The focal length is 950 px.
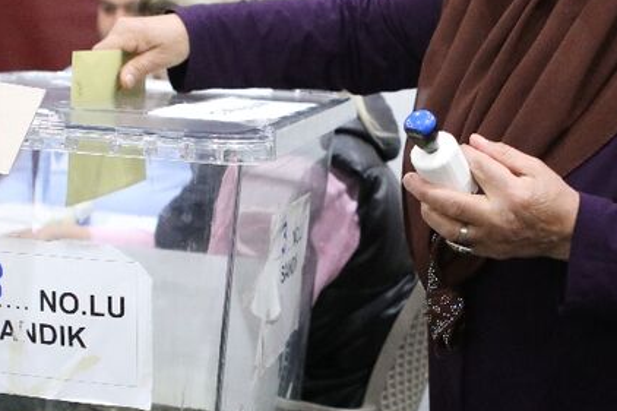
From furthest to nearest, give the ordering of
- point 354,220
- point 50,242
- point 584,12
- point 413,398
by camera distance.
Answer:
point 413,398, point 354,220, point 584,12, point 50,242

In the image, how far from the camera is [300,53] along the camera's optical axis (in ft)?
3.34

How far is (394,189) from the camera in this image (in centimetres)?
121

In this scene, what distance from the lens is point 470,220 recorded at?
26.5 inches

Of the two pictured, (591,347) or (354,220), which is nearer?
(591,347)

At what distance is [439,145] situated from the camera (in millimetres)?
652

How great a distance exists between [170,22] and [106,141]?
29cm

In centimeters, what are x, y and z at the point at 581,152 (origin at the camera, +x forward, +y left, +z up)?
(75, -21, 4)

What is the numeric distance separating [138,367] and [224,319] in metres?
0.07

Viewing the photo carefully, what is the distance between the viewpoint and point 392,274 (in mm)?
1267

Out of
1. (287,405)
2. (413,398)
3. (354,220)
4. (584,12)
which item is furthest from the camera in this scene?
(413,398)

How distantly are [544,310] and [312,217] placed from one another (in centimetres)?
28

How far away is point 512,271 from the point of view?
0.80m

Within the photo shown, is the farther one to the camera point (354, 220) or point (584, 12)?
point (354, 220)

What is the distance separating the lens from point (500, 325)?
32.3 inches

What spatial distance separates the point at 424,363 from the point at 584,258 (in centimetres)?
69

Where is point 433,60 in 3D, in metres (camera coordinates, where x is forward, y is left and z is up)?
(0.94, -0.12, 0.14)

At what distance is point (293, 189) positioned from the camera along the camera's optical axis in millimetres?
841

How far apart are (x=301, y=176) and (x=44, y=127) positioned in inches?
11.4

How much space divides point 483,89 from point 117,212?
0.34 meters

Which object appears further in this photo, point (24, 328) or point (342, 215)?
point (342, 215)

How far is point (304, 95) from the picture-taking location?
1007 mm

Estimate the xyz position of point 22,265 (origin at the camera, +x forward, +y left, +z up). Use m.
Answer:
(0.64, 0.19, -0.04)
